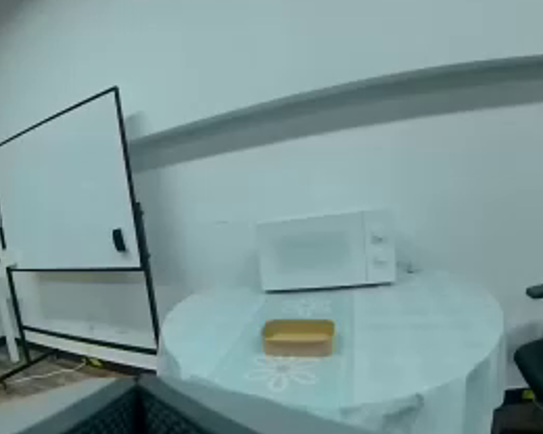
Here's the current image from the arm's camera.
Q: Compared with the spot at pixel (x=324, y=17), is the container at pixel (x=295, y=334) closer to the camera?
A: yep
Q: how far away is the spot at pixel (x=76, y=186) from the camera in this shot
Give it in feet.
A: 4.6 feet
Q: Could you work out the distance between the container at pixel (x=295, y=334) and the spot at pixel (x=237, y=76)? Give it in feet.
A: 3.5 feet
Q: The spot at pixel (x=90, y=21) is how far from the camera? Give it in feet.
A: 4.7 feet
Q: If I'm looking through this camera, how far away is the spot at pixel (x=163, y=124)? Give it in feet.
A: 4.6 feet
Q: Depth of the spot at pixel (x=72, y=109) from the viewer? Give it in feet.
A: 4.4 feet
